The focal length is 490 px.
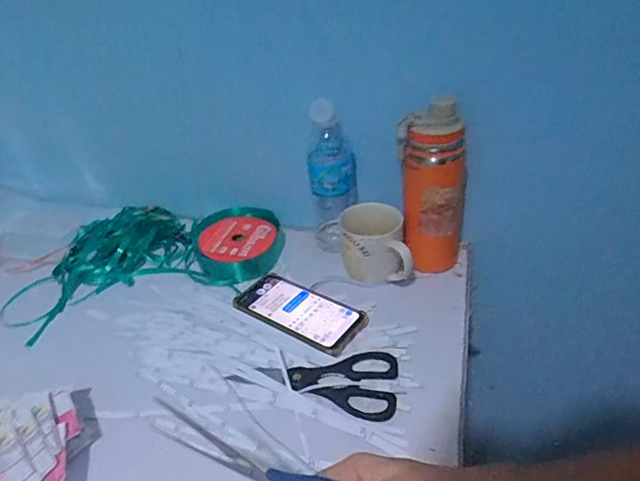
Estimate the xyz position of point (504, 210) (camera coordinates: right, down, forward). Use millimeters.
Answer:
(257, -42, 687)

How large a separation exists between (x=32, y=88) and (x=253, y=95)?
1.368ft

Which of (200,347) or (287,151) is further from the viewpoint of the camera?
(287,151)

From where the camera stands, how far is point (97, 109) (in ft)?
2.638

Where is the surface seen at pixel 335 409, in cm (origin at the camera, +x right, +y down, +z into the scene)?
(1.6, 17.8, 52.2)

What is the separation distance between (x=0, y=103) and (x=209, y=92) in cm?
42.1

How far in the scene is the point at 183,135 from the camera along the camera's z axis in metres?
0.779

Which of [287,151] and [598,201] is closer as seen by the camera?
[598,201]

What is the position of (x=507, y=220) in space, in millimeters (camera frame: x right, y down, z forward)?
(266, -28, 700)

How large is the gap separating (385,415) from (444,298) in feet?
0.663

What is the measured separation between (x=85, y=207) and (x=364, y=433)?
0.653m

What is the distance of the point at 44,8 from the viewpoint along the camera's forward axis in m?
0.722

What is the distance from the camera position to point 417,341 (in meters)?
0.591

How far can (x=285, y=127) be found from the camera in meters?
0.686

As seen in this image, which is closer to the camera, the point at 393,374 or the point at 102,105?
the point at 393,374

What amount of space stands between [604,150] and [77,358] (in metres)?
0.671

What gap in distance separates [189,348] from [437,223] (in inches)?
13.87

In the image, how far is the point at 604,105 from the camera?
494mm

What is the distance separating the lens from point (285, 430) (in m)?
0.504

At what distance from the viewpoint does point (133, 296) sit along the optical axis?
70.9 centimetres

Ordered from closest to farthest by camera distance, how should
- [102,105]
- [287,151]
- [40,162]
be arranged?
[287,151]
[102,105]
[40,162]

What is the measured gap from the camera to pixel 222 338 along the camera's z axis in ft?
2.010

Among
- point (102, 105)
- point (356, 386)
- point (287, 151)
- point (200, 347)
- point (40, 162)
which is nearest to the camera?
point (356, 386)
